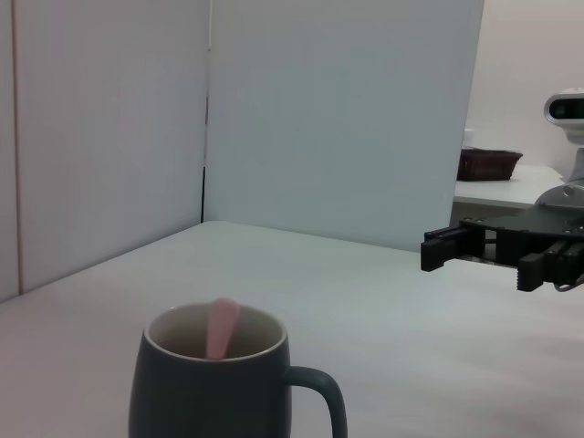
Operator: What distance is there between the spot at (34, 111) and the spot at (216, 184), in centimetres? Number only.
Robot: 40.8
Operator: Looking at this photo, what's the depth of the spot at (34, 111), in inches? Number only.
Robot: 21.8
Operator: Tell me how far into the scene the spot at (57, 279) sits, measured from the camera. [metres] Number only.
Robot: 0.620
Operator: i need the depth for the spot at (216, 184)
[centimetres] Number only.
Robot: 93.7
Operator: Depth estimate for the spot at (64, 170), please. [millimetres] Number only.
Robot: 605
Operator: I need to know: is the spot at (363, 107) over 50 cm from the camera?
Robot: Yes.
